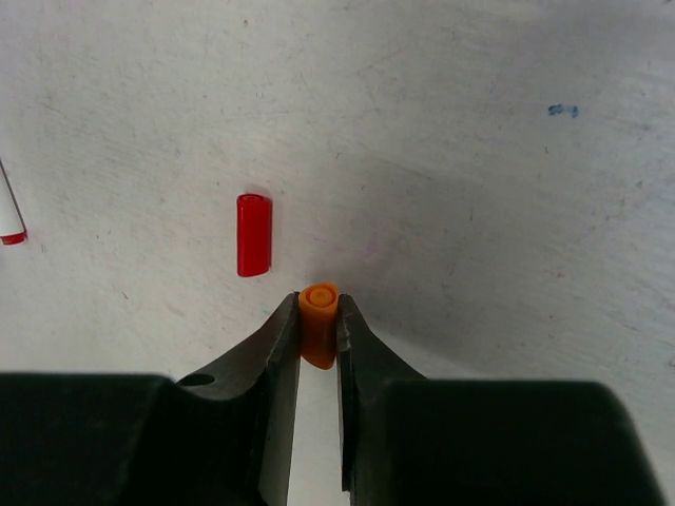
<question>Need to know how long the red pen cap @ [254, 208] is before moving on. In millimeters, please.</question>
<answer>31 millimeters</answer>
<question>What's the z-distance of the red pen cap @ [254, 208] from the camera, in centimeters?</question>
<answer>15.0 centimeters</answer>
